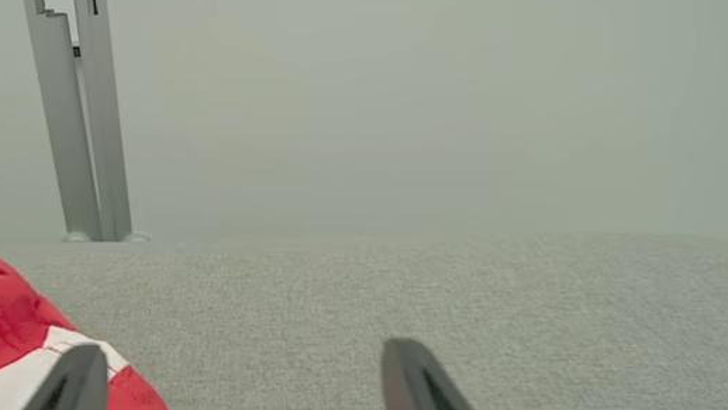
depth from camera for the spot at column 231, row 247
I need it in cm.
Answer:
Approximately 43 cm.
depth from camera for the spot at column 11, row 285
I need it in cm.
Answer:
Approximately 26 cm.
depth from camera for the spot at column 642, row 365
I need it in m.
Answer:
Approximately 0.34 m.
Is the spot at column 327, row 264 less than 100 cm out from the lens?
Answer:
Yes.
